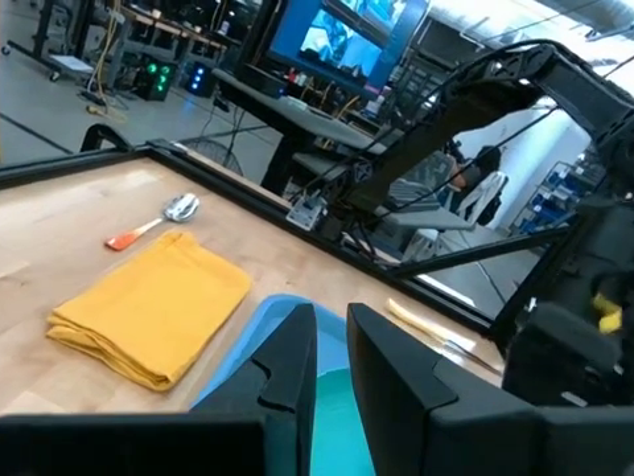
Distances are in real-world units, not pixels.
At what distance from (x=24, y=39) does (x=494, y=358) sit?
546.1 cm

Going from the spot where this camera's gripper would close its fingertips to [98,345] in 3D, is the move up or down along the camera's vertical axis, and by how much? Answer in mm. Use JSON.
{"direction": "down", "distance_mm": 67}

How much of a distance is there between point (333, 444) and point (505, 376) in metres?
0.155

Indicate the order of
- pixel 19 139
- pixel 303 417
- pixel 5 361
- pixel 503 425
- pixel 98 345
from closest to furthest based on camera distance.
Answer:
pixel 503 425 → pixel 303 417 → pixel 5 361 → pixel 98 345 → pixel 19 139

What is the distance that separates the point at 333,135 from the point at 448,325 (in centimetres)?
67.0

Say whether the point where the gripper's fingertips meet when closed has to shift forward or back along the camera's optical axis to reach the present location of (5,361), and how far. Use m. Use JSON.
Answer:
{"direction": "forward", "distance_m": 0.184}

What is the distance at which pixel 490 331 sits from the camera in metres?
0.821

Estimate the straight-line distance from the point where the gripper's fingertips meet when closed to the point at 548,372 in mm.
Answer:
285

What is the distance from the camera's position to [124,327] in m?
0.365

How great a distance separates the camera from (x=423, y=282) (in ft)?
2.831

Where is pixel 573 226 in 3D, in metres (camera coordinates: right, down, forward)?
(0.429, -0.019, 0.744)

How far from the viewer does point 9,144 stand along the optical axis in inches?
99.33

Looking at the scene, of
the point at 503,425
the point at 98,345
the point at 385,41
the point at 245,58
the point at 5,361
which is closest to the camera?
the point at 503,425

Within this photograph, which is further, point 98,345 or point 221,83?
point 221,83

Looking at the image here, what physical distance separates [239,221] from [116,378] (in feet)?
1.445

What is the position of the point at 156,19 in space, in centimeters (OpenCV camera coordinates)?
(-167.2, -227.6, 434.6)

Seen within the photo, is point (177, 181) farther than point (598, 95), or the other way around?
point (177, 181)

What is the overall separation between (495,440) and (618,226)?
1.254 ft

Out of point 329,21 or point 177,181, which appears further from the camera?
point 329,21

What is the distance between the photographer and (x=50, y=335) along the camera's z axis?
32.8 centimetres

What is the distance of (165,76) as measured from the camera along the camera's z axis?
4.720 m

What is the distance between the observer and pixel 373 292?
2.453 ft

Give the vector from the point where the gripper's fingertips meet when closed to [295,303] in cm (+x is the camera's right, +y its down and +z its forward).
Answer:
(-3.1, 6.3, 43.3)

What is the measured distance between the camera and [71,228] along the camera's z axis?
474 mm

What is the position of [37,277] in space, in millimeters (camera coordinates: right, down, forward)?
(-261, 36, 380)

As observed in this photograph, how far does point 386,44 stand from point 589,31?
3.449 metres

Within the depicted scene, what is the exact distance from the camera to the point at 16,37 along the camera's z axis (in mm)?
4239
